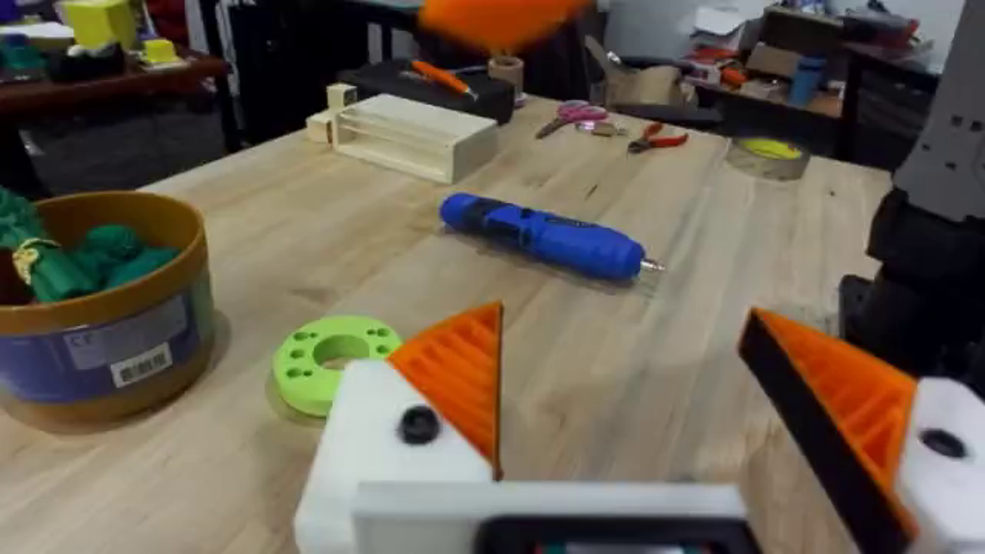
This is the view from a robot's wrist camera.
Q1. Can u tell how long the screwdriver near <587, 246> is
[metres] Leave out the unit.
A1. 0.225

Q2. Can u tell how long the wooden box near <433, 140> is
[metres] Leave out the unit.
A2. 0.215

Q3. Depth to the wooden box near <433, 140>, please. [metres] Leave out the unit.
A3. 0.669

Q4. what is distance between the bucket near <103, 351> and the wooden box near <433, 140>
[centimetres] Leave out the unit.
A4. 44.0

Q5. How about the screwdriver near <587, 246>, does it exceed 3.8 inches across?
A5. Nope.

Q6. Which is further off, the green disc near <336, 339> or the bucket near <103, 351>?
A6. green disc

